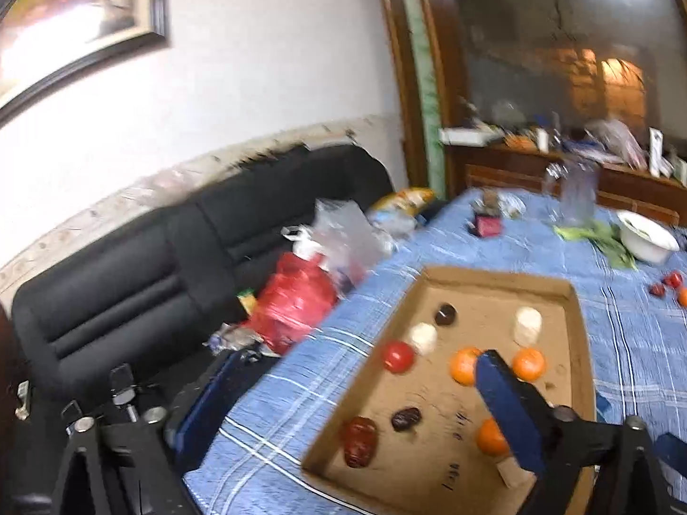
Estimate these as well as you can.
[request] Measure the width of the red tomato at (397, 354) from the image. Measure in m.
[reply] approximately 0.031 metres
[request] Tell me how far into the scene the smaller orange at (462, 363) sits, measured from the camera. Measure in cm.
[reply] approximately 24.3 centimetres
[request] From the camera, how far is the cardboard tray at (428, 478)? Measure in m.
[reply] approximately 0.175 metres
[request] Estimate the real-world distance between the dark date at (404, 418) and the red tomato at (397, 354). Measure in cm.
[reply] approximately 6.7 centimetres
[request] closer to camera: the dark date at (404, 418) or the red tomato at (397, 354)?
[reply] the dark date
